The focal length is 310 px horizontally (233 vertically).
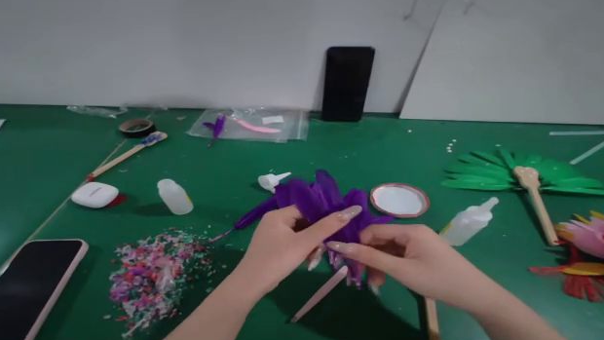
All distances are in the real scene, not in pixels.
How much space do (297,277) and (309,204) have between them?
0.411ft

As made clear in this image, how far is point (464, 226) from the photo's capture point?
0.324 metres

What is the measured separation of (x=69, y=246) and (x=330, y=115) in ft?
1.592

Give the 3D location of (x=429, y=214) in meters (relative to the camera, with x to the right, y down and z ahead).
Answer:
(0.163, 0.078, 0.401)

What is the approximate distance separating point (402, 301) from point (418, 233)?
12.6 centimetres

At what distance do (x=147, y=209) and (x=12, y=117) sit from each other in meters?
0.478

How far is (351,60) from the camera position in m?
0.523

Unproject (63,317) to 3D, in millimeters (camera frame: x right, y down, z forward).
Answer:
(-241, 197, 285)

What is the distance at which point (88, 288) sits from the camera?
310mm

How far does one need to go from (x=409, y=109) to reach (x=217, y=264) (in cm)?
49.5

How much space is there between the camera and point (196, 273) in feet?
1.065

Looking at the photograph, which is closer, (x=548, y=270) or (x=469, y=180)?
(x=548, y=270)

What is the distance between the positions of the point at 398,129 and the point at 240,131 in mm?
287

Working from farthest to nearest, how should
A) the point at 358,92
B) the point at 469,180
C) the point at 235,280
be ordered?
the point at 358,92
the point at 469,180
the point at 235,280

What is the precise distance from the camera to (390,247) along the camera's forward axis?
10.04 inches

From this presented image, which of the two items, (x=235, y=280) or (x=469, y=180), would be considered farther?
(x=469, y=180)

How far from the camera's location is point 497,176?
0.465 metres

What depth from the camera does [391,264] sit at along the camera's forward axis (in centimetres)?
22.8

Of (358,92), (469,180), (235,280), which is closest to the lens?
(235,280)

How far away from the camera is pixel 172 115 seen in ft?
2.062

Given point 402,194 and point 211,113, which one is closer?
point 402,194

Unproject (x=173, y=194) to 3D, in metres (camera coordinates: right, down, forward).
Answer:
(-0.160, 0.040, 0.373)

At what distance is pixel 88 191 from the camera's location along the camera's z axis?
1.332ft
